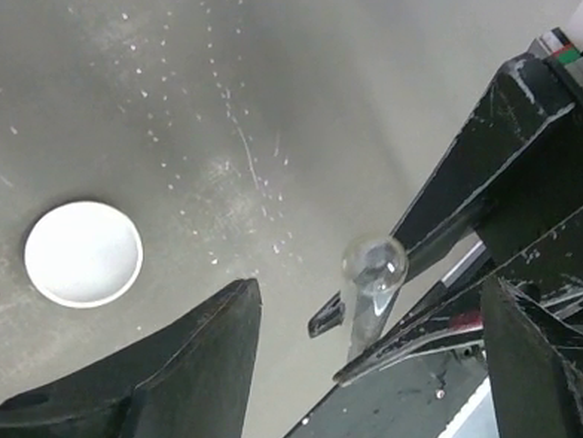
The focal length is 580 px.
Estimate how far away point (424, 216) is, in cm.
18.8
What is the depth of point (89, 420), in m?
0.062
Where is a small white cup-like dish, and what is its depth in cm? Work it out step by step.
Location: (84, 246)
Opposite edges: (83, 201), (83, 307)
Span in pixels = 307 - 201 = 106 px
Real span ≈ 5.3 cm
Distance = focal length × real span / span in pixels = 580 × 5.3 / 106 = 29.0 cm
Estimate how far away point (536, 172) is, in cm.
17.3
